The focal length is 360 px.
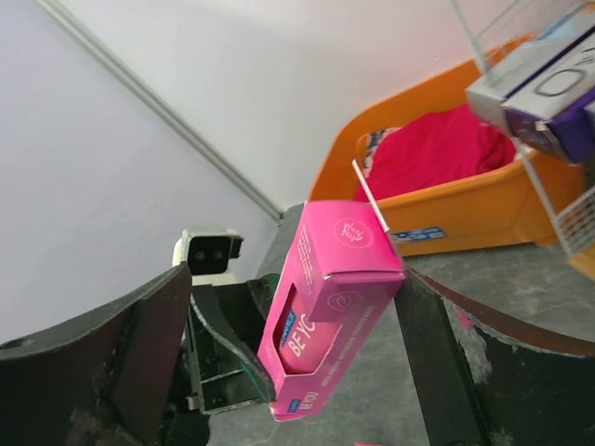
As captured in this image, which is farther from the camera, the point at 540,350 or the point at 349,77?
the point at 349,77

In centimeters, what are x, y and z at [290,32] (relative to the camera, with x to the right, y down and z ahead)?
(-0.9, -34.2, 64.2)

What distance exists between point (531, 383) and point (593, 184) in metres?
0.500

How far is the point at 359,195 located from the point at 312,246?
505mm

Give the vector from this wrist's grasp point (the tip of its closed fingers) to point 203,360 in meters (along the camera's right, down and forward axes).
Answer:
(-0.070, 0.085, 0.133)

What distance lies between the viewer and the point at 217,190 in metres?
1.002

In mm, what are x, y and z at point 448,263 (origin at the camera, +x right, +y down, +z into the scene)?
(236, 61, 559)

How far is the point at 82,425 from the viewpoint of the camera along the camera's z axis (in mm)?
74

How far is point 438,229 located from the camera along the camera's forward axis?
0.499m

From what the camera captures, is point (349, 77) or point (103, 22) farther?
point (103, 22)

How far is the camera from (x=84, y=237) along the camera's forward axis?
2.504ft

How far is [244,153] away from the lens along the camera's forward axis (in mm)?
957

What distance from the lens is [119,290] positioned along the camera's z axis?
79.1 cm

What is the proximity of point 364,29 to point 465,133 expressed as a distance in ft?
0.786

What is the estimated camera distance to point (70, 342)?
2.91 inches

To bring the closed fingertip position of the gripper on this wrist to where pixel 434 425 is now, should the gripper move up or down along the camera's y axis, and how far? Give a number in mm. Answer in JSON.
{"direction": "down", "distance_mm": 39}

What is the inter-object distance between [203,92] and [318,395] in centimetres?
77.3

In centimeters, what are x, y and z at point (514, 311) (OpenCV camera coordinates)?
(27.2, 10.9, 44.7)

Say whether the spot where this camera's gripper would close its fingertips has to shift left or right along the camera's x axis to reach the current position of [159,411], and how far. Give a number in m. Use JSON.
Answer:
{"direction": "left", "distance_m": 0.042}

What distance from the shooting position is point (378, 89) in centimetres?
66.9

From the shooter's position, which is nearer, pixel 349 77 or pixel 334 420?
pixel 334 420

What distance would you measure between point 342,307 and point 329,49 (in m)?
0.605

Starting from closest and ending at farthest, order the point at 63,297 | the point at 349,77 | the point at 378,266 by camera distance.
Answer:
the point at 378,266 → the point at 349,77 → the point at 63,297

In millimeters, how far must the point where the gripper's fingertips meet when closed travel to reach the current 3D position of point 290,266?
27

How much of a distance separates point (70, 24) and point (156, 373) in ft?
3.173

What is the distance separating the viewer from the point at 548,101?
0.727 ft

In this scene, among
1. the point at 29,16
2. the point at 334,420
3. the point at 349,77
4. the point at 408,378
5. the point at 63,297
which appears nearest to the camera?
the point at 408,378
